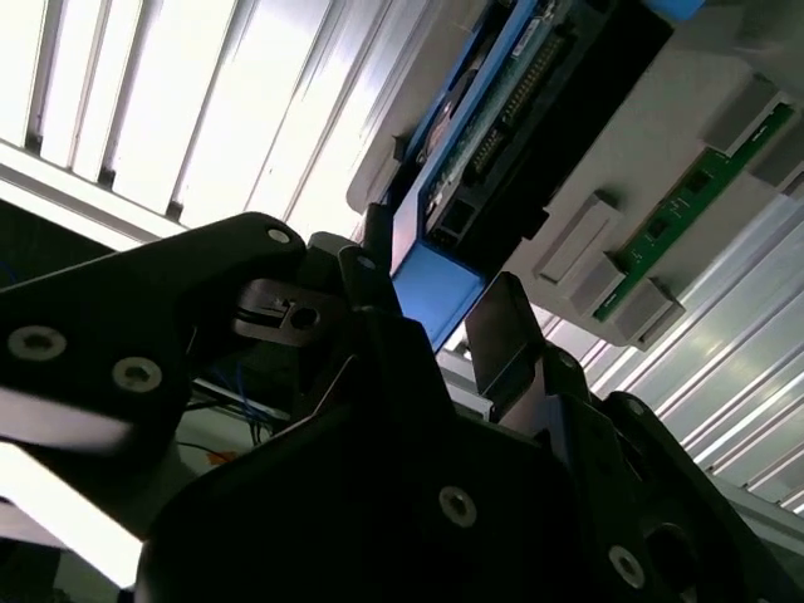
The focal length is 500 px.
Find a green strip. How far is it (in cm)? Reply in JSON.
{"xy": [716, 170], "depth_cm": 25.1}
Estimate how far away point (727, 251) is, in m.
0.297
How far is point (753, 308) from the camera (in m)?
0.317
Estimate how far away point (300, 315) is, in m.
0.107
